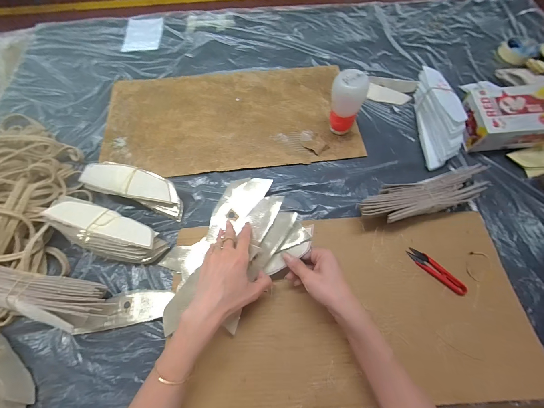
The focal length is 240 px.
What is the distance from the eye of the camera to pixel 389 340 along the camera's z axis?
0.381 m

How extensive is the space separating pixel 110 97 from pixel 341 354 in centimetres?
72.2

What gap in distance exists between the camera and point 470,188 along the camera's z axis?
44.7cm

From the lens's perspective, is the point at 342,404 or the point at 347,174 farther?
the point at 347,174

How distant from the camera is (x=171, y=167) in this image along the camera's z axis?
0.512 metres

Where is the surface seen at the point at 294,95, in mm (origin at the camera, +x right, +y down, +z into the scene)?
(55, -266, 590)

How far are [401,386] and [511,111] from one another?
1.795 ft

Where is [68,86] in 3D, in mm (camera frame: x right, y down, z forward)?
(-513, -296, 608)

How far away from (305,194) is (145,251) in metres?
0.307

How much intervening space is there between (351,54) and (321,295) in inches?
25.16

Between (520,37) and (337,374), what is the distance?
969mm

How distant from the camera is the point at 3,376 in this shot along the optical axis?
13.17 inches

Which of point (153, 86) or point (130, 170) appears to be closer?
point (130, 170)

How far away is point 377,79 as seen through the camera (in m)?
0.614

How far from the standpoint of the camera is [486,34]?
2.232ft

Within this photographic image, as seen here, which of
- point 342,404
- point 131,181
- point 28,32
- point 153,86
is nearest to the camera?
point 342,404

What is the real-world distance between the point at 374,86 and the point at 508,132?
0.946ft

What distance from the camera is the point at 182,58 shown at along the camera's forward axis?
25.47 inches

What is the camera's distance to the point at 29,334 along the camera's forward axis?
1.286 feet

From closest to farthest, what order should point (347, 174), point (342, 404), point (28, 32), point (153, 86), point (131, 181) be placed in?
point (342, 404) < point (131, 181) < point (347, 174) < point (153, 86) < point (28, 32)

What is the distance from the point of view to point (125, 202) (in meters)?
0.485

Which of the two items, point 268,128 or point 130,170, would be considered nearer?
point 130,170

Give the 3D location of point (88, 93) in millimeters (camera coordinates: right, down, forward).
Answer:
(-454, -274, 597)
